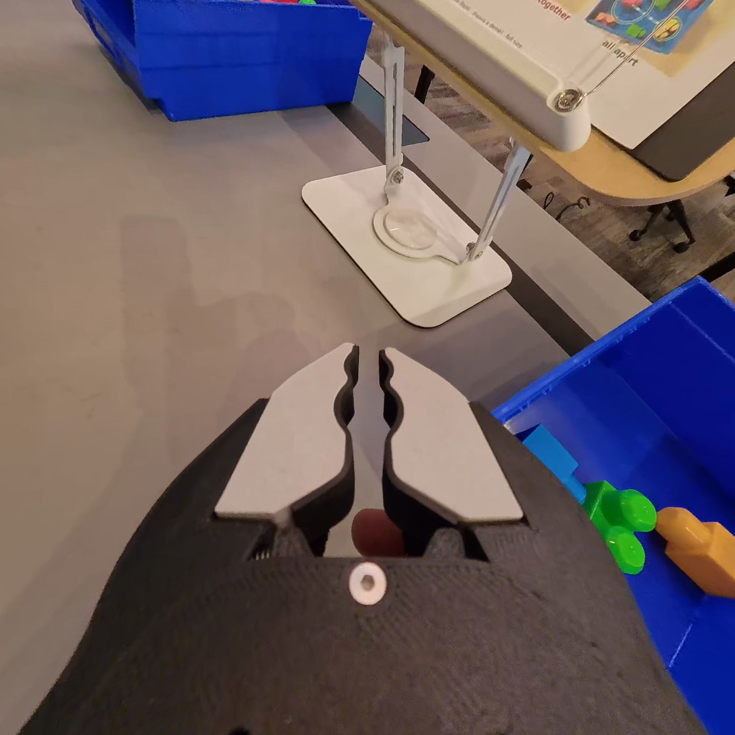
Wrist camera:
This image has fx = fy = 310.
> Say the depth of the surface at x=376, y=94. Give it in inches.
Approximately 19.7 in
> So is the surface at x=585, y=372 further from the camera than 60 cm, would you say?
Nope
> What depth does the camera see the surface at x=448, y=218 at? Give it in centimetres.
Approximately 38.0 cm
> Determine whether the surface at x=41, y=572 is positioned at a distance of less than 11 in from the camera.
Yep
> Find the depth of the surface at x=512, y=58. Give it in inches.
Approximately 6.4 in
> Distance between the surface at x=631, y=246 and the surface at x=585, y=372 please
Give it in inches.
Approximately 92.6 in
